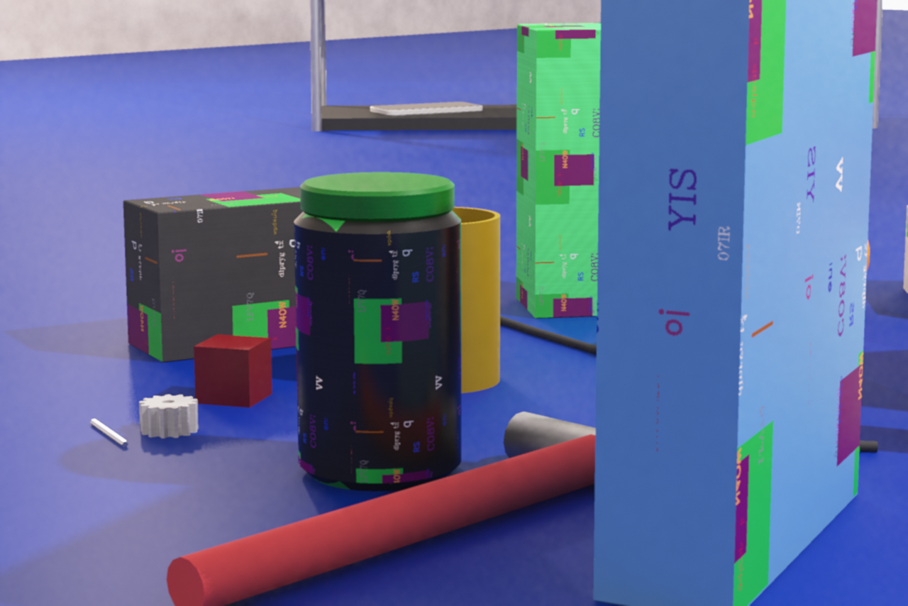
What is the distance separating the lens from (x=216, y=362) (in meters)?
1.133

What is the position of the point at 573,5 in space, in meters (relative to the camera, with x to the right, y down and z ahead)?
(0.327, -0.815, 5.261)

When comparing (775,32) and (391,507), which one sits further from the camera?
(391,507)

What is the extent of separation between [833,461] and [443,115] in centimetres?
179.2

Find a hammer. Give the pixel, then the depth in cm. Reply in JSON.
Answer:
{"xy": [392, 516], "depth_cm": 85.9}

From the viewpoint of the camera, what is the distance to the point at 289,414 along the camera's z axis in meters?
1.116

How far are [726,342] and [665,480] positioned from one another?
0.065 metres

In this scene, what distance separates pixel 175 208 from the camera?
124.7 centimetres

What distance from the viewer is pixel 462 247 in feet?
3.769

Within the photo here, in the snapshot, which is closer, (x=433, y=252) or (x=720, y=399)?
(x=720, y=399)

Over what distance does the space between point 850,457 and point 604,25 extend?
0.288m

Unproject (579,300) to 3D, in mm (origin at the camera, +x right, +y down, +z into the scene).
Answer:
(91, -2, 1385)

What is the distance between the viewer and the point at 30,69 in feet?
12.172

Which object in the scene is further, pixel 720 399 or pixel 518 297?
pixel 518 297

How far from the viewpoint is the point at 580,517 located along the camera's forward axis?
923mm

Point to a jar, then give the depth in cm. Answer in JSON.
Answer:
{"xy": [378, 330], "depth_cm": 94.4}

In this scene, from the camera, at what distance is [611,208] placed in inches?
30.46

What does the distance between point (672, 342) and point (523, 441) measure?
0.239 meters

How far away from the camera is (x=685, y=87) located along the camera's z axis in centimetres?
75.1
